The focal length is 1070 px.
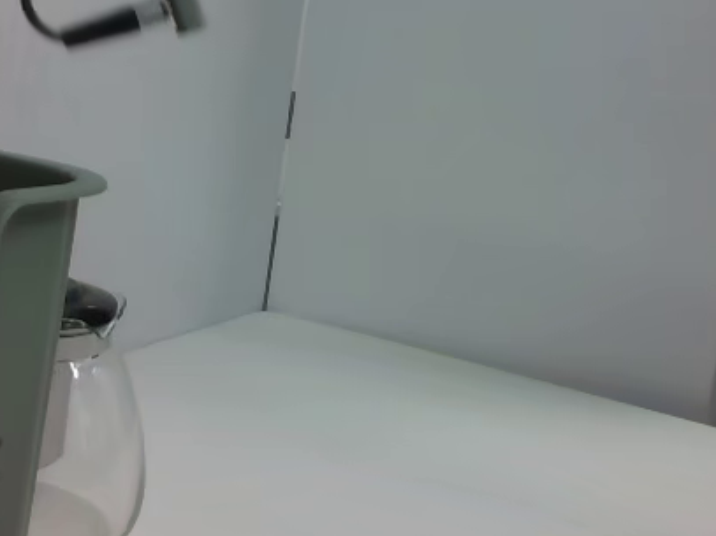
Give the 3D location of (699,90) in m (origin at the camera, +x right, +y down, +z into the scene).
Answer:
(0.273, -0.143, 0.875)

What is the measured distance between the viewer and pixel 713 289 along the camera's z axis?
2.929 ft

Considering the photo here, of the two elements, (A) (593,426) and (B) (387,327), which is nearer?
(A) (593,426)

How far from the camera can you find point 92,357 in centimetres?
47.7

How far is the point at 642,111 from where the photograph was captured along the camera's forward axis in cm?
89.0

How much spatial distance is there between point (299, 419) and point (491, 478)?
0.446 ft

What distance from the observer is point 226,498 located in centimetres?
59.0

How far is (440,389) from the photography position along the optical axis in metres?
0.86

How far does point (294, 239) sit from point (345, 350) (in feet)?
0.44

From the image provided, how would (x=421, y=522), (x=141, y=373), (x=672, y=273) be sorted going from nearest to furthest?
1. (x=421, y=522)
2. (x=141, y=373)
3. (x=672, y=273)

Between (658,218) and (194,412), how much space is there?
42.3cm

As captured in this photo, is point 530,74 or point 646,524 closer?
point 646,524

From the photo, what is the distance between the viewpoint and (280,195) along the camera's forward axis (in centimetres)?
100.1

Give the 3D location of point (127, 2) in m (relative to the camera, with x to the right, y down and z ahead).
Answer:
(-0.160, -0.184, 0.730)

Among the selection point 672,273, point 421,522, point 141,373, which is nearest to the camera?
point 421,522

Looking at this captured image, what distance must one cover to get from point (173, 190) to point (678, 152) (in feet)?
1.34

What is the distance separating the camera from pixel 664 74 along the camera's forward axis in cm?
88.1

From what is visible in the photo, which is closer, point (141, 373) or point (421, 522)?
point (421, 522)

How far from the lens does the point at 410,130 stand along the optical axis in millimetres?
954

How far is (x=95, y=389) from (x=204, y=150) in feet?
1.35

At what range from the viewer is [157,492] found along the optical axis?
584 millimetres

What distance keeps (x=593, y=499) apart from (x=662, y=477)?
0.08 meters

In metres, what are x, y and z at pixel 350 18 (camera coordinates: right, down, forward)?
(-0.006, -0.226, 0.957)
